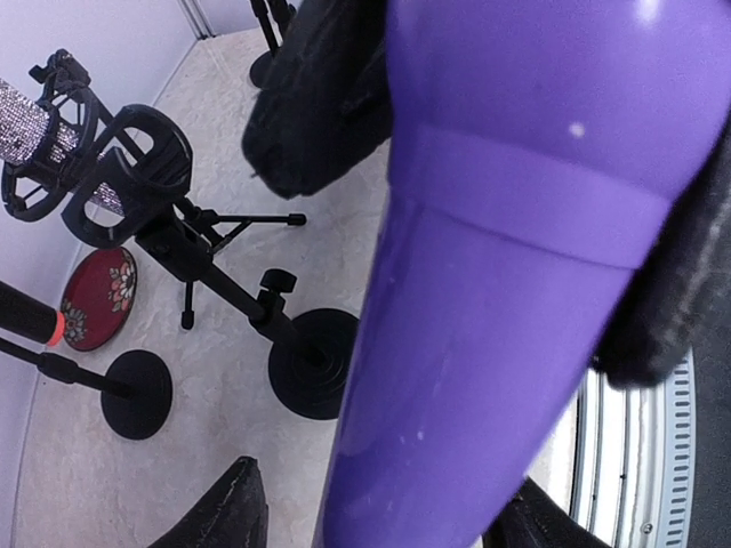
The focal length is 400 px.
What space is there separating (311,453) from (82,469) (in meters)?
0.322

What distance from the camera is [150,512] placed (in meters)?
0.353

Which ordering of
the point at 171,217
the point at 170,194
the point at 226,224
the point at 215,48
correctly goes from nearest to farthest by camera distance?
the point at 170,194, the point at 171,217, the point at 226,224, the point at 215,48

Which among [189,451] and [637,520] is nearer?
[637,520]

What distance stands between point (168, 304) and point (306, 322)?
195 mm

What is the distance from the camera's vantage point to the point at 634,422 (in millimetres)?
308

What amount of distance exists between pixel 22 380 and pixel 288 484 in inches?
18.30

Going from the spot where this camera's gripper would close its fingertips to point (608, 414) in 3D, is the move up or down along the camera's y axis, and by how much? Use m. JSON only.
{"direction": "down", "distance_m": 0.082}

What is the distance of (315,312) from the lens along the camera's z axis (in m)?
0.413

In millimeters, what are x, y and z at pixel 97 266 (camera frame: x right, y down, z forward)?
(-395, -12, 503)

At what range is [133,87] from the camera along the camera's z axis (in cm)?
63.9

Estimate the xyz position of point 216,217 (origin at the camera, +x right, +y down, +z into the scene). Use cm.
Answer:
(-16.7, -6.4, 42.6)

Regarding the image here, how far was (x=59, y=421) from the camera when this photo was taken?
421 mm

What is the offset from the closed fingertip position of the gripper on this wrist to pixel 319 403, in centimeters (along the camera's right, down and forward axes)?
(-4.6, 7.1, 27.4)

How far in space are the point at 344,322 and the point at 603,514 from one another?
0.319 metres

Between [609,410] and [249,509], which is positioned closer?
[249,509]

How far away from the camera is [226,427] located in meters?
0.384

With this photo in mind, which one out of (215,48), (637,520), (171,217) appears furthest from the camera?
(215,48)

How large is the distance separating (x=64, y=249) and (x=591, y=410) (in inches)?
29.95

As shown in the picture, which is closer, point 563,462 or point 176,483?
point 563,462

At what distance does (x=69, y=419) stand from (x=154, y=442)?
166 mm

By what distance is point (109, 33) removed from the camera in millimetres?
546

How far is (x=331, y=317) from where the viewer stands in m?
0.406

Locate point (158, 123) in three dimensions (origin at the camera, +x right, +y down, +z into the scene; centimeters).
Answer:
(-8.0, -5.8, 13.3)

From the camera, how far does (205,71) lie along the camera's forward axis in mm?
688

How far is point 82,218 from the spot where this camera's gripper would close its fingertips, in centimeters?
13.4

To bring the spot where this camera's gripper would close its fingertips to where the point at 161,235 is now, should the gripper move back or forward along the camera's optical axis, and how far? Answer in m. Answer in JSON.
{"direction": "forward", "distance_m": 0.067}
